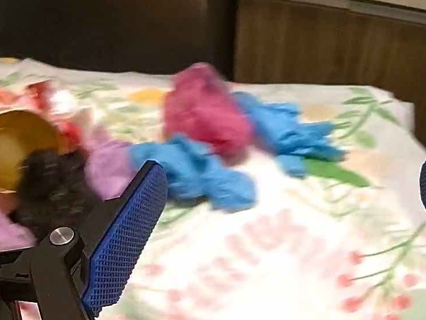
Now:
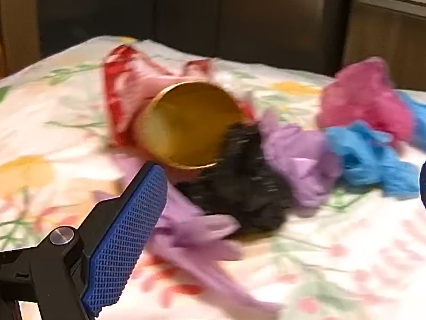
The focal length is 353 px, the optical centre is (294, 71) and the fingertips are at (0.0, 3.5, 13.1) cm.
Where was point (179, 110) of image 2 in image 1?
[7, 137]
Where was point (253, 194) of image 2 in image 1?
[52, 218]
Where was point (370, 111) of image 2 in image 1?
[199, 120]
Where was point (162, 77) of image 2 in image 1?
out of view
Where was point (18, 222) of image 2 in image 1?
out of view
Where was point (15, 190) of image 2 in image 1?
out of view
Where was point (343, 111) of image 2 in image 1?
[181, 120]
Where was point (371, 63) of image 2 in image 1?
[199, 70]
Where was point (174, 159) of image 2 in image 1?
[2, 184]
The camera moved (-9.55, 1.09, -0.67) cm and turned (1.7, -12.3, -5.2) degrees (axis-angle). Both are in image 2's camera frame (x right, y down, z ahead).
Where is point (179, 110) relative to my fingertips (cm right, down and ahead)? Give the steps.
Same point in image 1: (7, 137)
Lens distortion: too large to triangulate
Estimated depth: about 23.8 cm
Right of the camera: about -8.1 cm
Down from the camera: about 2.7 cm
Offset = (right, down, depth) - fingertips = (-8.1, 2.7, 23.8) - (0.0, 3.5, 13.1) = (-8.1, -0.8, 10.7) cm
Between the fingers? no
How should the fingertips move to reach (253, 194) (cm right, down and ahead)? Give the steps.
Same point in image 1: (52, 218)
Lens distortion: too large to triangulate
Estimated depth: about 20.2 cm
Right of the camera: about -2.5 cm
Down from the camera: about 7.4 cm
Offset = (right, down, depth) - fingertips = (-2.5, 7.4, 20.2) - (0.0, 3.5, 13.1) = (-2.5, 3.9, 7.1) cm
Between the fingers? no
